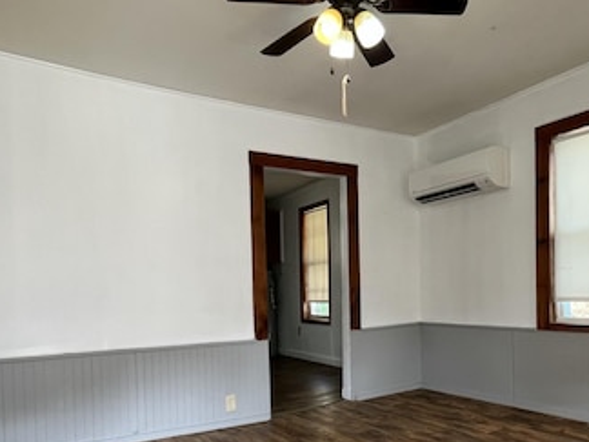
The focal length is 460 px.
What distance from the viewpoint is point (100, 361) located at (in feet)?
11.7

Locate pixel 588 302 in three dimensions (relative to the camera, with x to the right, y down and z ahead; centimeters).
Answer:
(244, 67, 342)

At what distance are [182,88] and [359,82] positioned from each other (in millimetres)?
1455

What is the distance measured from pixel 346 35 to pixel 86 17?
1659mm

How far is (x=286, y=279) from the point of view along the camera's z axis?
802 centimetres

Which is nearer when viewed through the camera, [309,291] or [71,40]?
[71,40]

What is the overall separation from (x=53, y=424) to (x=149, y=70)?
2713 mm

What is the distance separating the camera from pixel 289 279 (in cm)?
790

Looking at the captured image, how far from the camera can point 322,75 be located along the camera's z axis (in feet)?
12.5

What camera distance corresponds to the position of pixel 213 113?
4345mm

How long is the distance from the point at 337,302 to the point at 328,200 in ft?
4.91

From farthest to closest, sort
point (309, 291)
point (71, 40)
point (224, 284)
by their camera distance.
1. point (309, 291)
2. point (224, 284)
3. point (71, 40)

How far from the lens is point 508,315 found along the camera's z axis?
4036 mm

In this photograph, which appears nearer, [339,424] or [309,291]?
[339,424]

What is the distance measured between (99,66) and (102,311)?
5.98ft

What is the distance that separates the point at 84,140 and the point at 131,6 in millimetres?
1184

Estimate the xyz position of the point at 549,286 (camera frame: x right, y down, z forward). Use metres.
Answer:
(2.25, 0.57, 3.70)

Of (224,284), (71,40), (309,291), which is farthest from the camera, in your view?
(309,291)

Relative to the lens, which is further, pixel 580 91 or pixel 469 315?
pixel 469 315

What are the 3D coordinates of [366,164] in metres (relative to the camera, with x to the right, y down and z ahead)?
(0.81, -0.56, 5.03)

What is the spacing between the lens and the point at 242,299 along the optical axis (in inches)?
164

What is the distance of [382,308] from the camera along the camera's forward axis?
191 inches

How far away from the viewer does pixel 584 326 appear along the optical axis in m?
3.38
